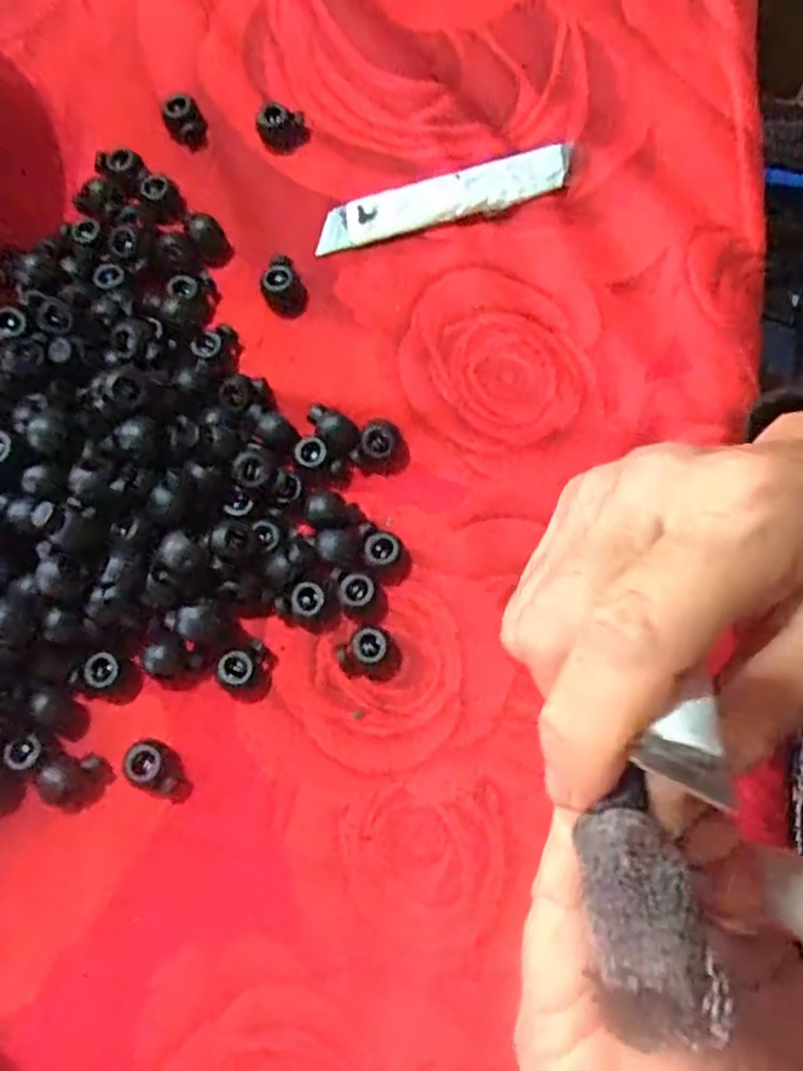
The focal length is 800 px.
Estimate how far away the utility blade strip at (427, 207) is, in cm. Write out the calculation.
Endpoints: (319, 236), (569, 166)
Real size ≈ 10.2 cm
Size in the image = sqrt((569 - 319)^2 + (236 - 166)^2) = 260 px
Distance from the camera = focal length * real size / size in the image = 800 * 10.2 / 260 = 31.4 cm
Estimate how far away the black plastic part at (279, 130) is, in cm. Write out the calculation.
Endpoints: (256, 128), (308, 128)
Real size ≈ 2.1 cm
Size in the image = 308 - 256 = 52 px
Distance from the camera = focal length * real size / size in the image = 800 * 2.1 / 52 = 32.3 cm
